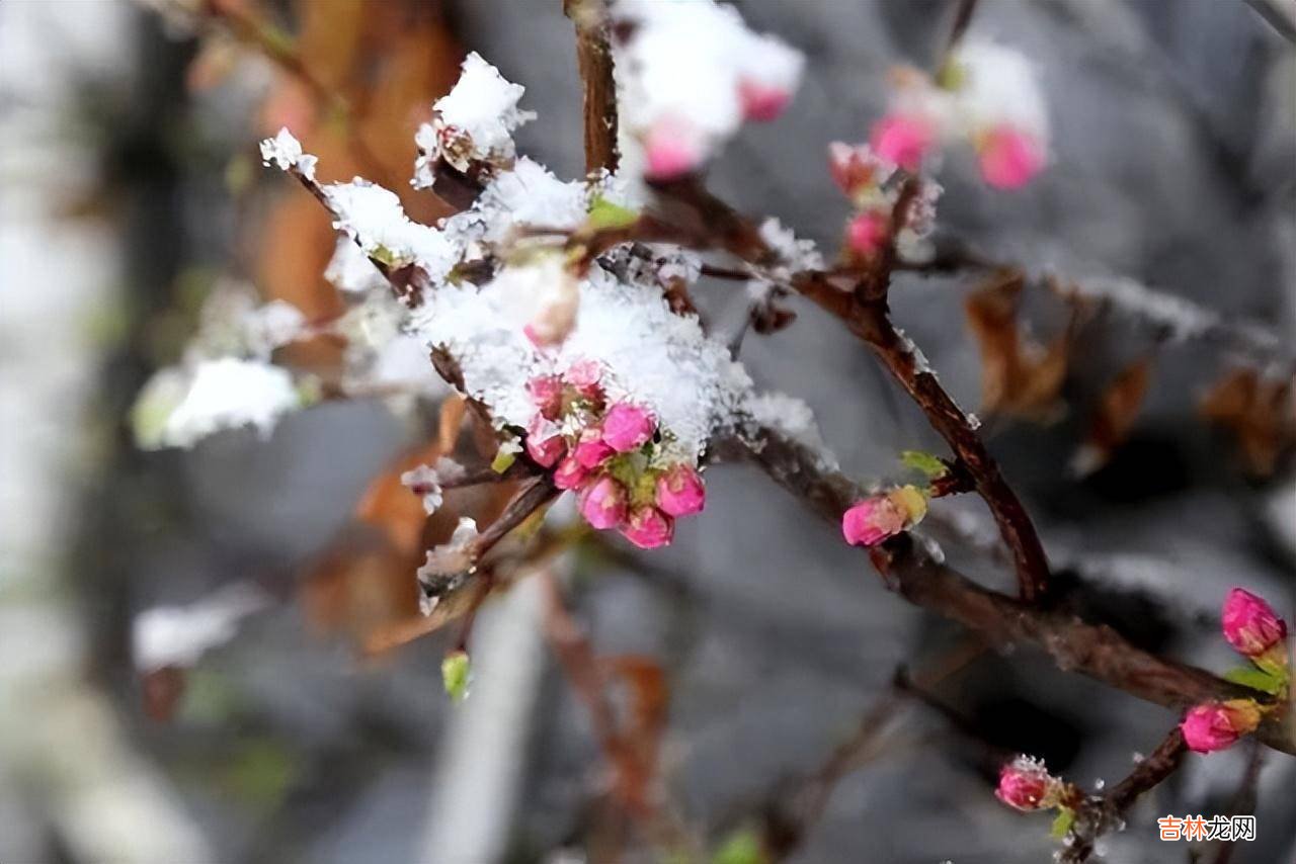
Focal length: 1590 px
Distance (the flower bud cluster at (610, 457), the pink flower bud at (1218, 724)) - 3.4 inches
Distance (the point at (459, 222), the point at (393, 252)) - 0.4 inches
Distance (the point at (459, 144), the point at (377, 235)) - 0.6 inches
